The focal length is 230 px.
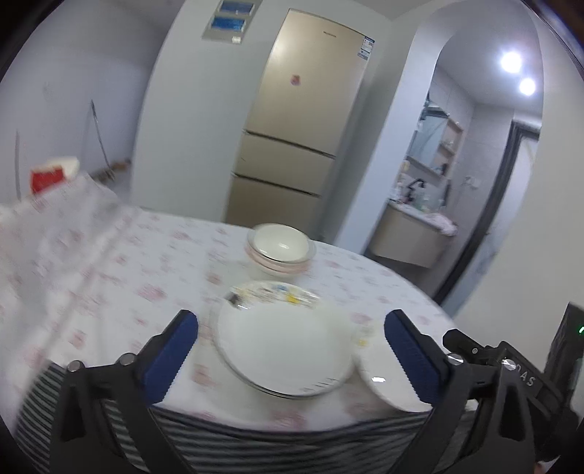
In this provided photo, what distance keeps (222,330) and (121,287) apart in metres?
0.183

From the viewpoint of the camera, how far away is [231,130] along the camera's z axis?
144.1 centimetres

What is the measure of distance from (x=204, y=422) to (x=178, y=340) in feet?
0.564

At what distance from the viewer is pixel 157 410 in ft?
0.491

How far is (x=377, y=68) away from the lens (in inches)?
50.33

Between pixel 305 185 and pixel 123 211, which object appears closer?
pixel 123 211

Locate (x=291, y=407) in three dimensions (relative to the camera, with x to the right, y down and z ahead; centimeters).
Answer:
(-0.1, 19.3, 21.5)

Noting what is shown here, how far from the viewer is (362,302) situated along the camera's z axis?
463 millimetres

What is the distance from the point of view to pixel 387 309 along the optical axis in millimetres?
464

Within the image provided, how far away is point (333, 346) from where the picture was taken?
1.013 ft

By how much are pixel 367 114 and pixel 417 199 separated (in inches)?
36.87

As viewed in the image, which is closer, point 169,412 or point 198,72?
point 169,412

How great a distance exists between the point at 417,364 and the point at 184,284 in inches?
13.92

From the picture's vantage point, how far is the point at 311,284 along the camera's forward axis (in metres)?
0.465

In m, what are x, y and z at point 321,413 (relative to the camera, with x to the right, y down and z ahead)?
(0.036, 0.206, 0.215)

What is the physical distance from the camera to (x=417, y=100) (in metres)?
1.066
